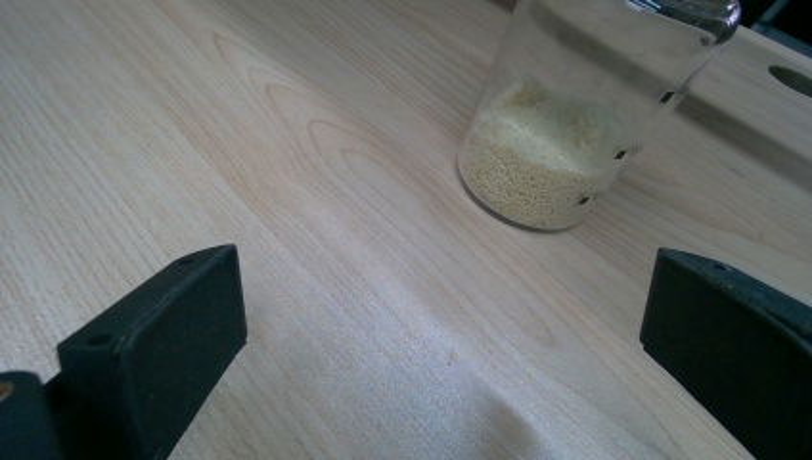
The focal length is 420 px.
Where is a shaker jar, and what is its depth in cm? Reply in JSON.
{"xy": [598, 62], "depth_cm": 11.5}
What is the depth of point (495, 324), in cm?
13.0
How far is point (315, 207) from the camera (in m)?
0.144
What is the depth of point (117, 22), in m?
0.188
